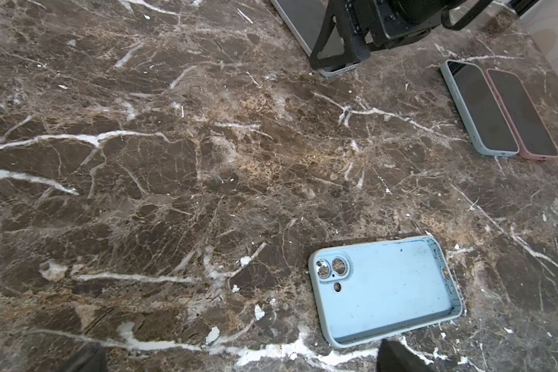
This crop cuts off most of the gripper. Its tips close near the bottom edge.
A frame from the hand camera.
> does the gripper need to shift left to line up with the light blue case near [398, 293]
Yes or no?
No.
> If the end effector travels 30 centimeters straight along where it's pointed, does it stop short of the light blue case near [398, 293]? Yes or no?
No.
